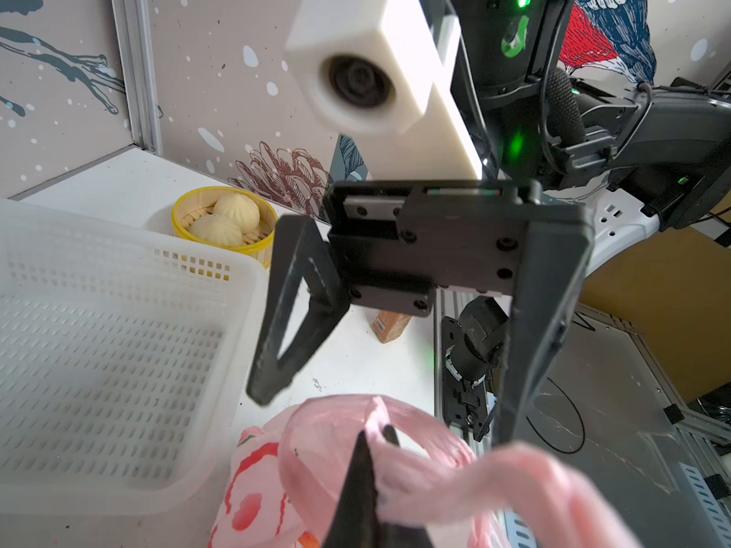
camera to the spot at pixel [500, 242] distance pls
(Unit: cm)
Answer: 12.4 cm
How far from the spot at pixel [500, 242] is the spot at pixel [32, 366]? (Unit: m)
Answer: 0.477 m
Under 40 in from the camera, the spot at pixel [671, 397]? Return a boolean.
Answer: True
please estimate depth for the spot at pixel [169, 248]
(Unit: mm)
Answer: 381 mm
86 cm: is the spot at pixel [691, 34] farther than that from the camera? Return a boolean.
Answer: False
